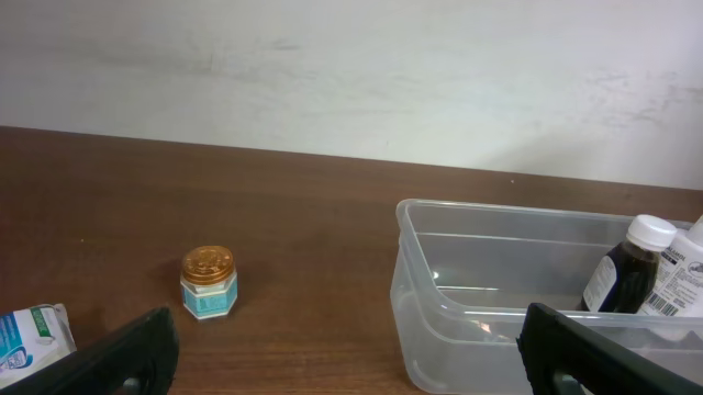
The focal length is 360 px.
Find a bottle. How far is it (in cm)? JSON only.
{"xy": [621, 284], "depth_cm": 31.7}
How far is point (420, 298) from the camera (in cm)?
23.4
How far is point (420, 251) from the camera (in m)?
0.257
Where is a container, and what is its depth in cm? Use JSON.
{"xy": [491, 258], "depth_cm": 35.0}
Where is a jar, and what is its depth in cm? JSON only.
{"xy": [209, 273], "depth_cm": 27.6}
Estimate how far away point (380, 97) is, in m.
0.593
